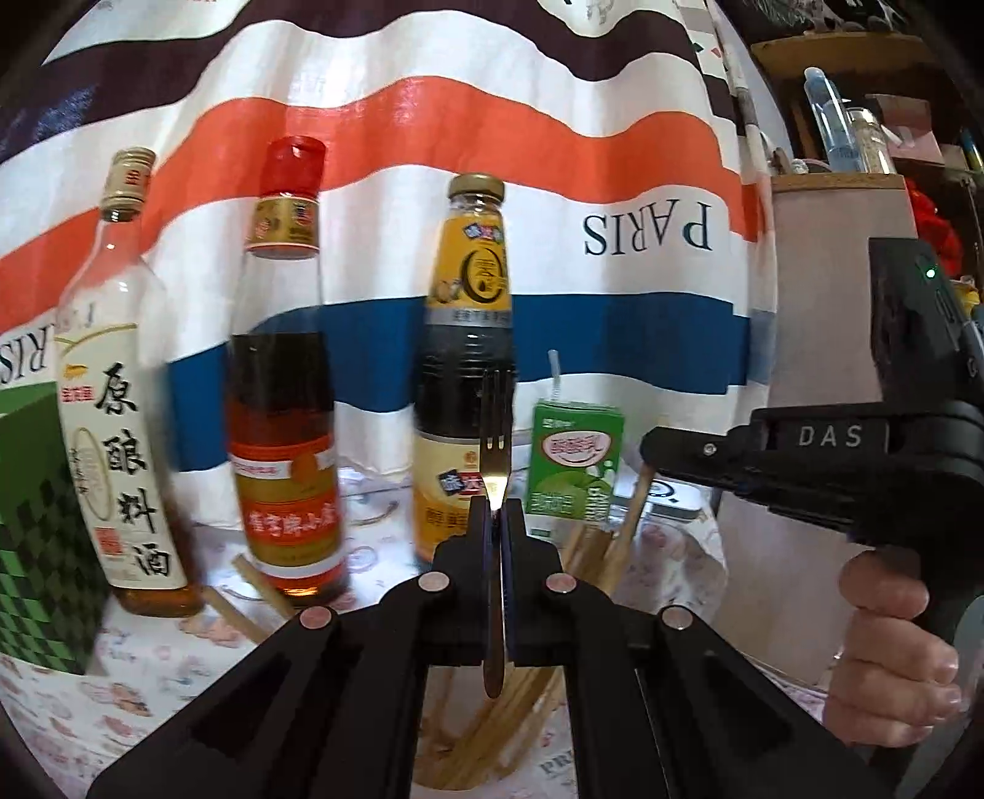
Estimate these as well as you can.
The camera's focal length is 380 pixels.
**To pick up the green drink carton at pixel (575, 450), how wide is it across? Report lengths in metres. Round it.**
about 0.06 m

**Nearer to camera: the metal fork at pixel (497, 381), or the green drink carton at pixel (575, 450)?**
the metal fork

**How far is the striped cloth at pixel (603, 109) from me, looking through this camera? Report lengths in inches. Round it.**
about 9 in

